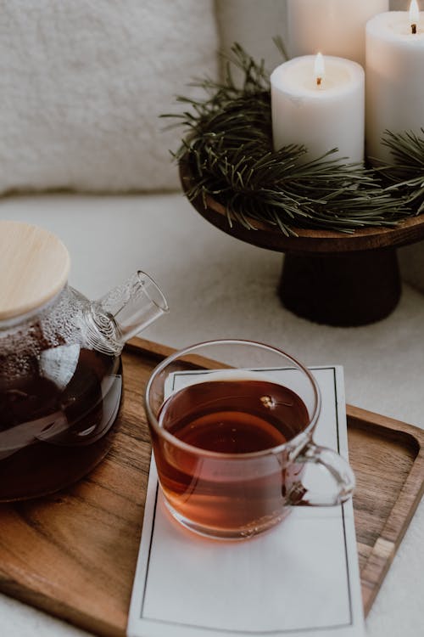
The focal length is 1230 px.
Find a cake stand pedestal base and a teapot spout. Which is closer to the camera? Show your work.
Cake stand pedestal base: pixel (341, 286), depth ~ 84.8 cm
Teapot spout: pixel (132, 306), depth ~ 73.1 cm
Depths: 73.1 < 84.8
Closer: teapot spout
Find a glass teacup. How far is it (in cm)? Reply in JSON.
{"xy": [237, 438], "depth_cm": 70.6}
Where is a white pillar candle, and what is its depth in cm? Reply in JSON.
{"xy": [320, 106], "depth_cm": 77.9}
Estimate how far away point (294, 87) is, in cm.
78.9
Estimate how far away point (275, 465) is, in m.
0.657
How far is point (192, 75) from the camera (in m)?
0.969
